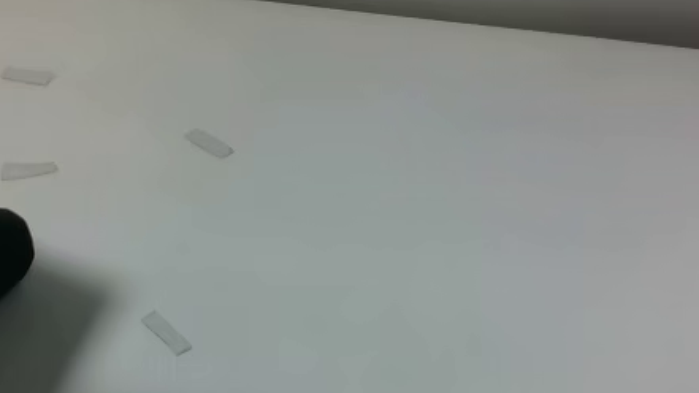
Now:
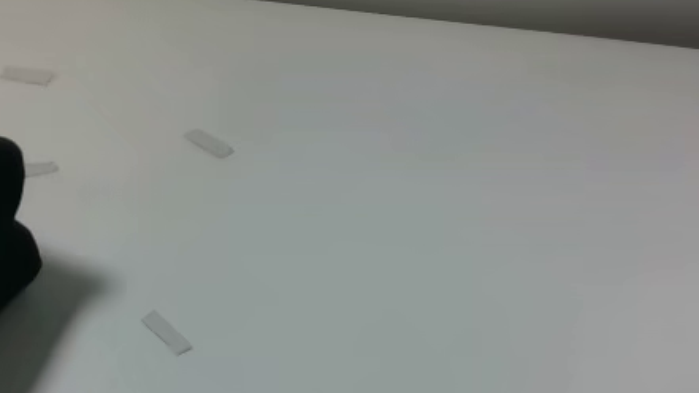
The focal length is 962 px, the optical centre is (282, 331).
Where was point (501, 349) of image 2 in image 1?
[501, 349]
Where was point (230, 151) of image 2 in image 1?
[230, 151]
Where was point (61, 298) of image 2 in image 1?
[61, 298]
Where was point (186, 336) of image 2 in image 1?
[186, 336]
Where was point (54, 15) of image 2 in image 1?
[54, 14]
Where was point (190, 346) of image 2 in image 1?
[190, 346]
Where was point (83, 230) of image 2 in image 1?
[83, 230]
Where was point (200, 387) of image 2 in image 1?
[200, 387]
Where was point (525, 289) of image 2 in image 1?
[525, 289]
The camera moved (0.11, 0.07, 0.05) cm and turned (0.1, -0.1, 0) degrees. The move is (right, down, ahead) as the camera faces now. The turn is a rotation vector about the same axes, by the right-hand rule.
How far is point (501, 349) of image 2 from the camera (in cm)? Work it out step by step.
In image 1: (501, 349)
Lens distortion: small
Corrected for the turn = (501, 349) rotated by (-0.1, 0.1, 0) degrees = (503, 351)
Disparity in x = 503 - 501 = 2 px, too small to triangulate
Depth ≈ 48.0 cm
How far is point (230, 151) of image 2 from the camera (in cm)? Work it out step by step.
In image 1: (230, 151)
Lens distortion: small
Corrected for the turn = (230, 151) rotated by (-0.1, 0.1, 0) degrees = (232, 153)
Disparity in x = 232 - 230 = 2 px, too small to triangulate
Depth ≈ 57.5 cm
